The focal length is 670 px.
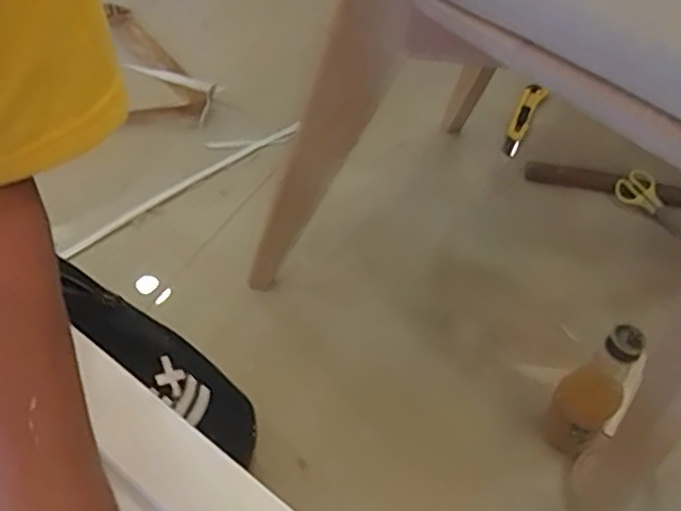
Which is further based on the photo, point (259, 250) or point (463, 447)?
point (259, 250)

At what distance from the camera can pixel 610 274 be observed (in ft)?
2.763

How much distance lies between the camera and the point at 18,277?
1.072ft

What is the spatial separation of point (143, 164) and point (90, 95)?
2.063 ft

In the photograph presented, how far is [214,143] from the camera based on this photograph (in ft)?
3.066

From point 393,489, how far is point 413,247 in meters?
0.333

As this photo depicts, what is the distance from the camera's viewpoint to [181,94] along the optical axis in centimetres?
98.8

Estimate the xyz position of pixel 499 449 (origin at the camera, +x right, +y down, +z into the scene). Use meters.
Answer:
(0.163, 0.199, 0.686)

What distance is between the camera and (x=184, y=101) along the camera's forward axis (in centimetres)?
99.0

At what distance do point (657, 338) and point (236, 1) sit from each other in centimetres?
147.9

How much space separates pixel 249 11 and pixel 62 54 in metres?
1.629

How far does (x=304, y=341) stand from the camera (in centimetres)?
77.7

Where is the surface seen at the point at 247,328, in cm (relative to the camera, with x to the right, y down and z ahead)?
(-10.9, 8.5, 78.5)

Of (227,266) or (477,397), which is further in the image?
(227,266)

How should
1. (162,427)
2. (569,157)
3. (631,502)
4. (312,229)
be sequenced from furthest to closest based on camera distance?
1. (569,157)
2. (312,229)
3. (631,502)
4. (162,427)

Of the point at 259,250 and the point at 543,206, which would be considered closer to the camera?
the point at 259,250

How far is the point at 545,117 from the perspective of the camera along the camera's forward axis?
3.283ft

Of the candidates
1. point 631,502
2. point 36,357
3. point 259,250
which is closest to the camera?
point 36,357

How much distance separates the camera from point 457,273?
0.846m

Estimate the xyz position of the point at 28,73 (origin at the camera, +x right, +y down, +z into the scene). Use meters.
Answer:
(-0.139, -0.081, 0.298)

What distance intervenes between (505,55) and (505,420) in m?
0.421

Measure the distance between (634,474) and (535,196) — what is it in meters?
0.400

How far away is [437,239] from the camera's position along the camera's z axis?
0.892 metres
